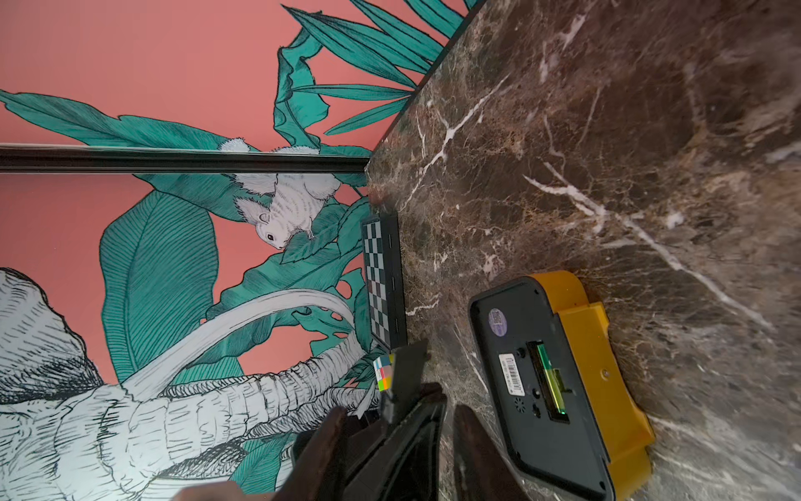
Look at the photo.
### Do you need to move left to be aligned with the green battery seen at (x=552, y=381)? (yes/no)
no

### How far does the TCP still need to travel forward to reach the level of the green battery seen at (x=552, y=381)? Measure in cm.
Counting only the direction the gripper points, the green battery seen at (x=552, y=381) is ahead of the jaw tips by 9.0 cm.

